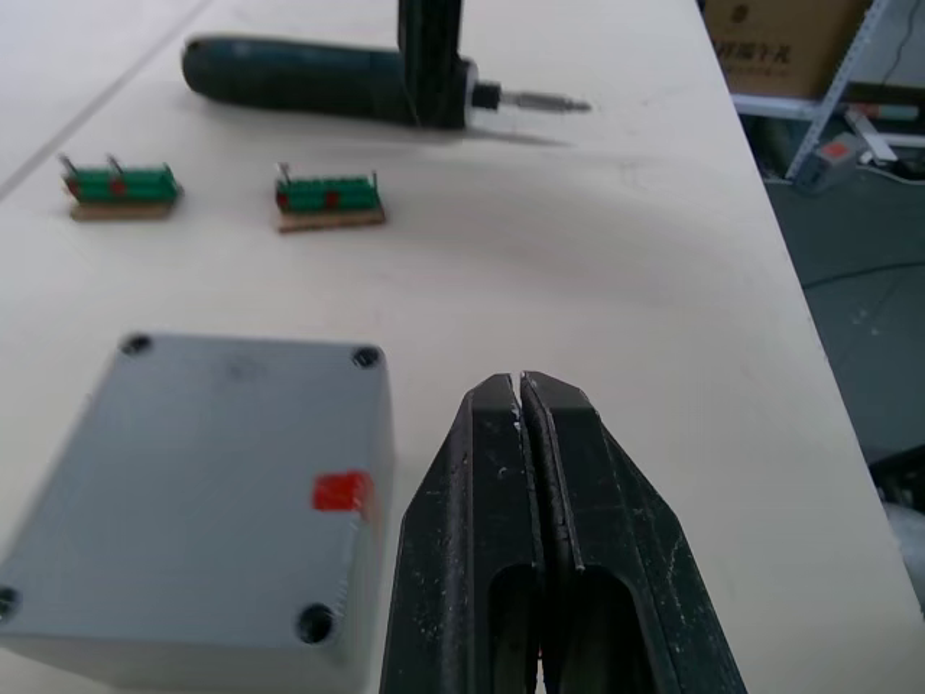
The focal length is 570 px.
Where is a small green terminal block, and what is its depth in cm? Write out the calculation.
Position in the image: (312, 203)
Opposite edges: (277, 198), (378, 189)
Size in the image = sqrt((378 - 277)^2 + (198 - 189)^2) = 101 px
True size: about 4.7 cm
Depth = focal length * true size / size in the image = 570 * 4.7 / 101 = 26.5 cm
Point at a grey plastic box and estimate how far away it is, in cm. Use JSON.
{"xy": [178, 560], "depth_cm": 11.5}
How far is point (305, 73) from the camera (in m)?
0.319
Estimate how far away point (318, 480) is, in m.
0.127
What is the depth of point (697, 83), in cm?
39.5
